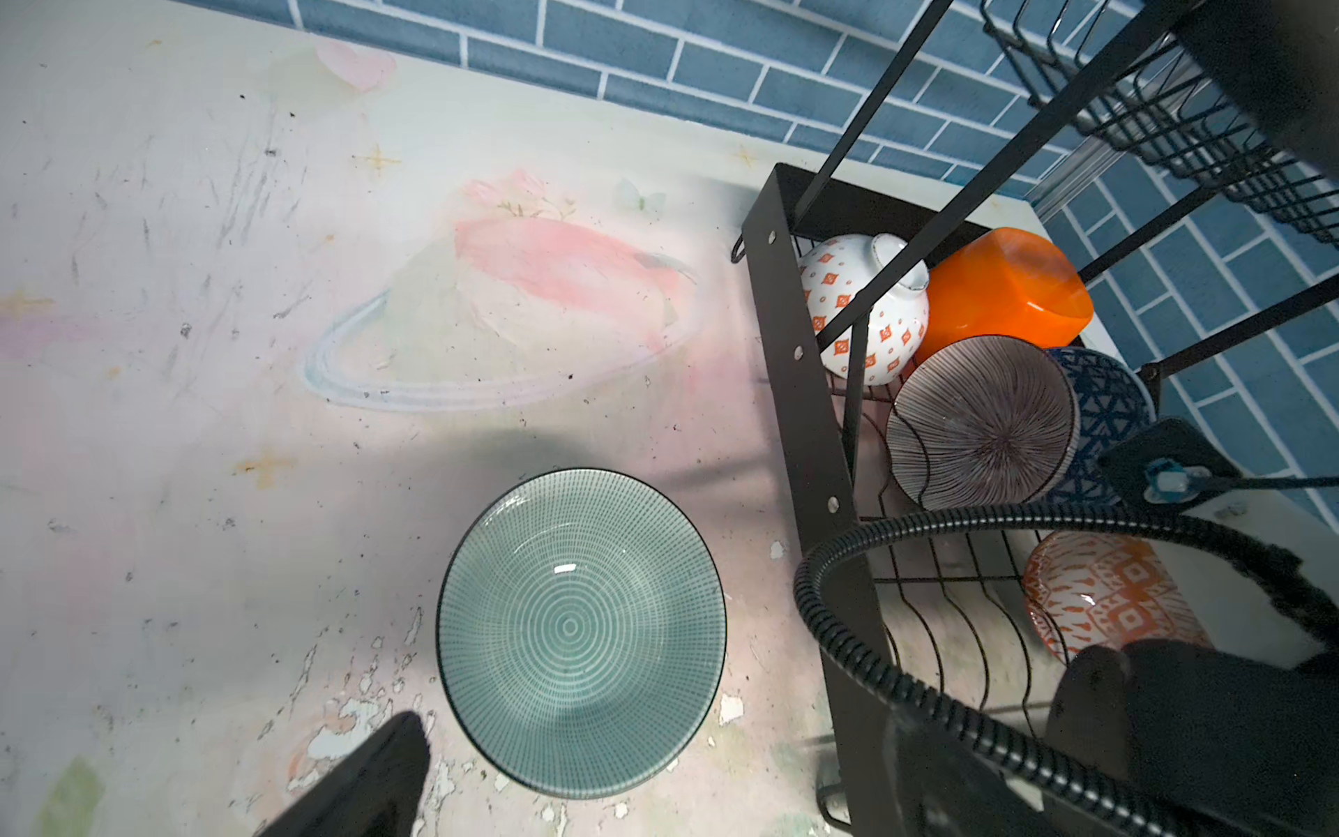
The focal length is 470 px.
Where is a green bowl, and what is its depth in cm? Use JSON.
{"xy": [583, 602], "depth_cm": 22.8}
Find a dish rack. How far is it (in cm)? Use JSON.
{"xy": [1118, 77], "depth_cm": 15.7}
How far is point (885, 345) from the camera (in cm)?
33.1
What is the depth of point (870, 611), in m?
0.225
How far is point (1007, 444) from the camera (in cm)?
32.8
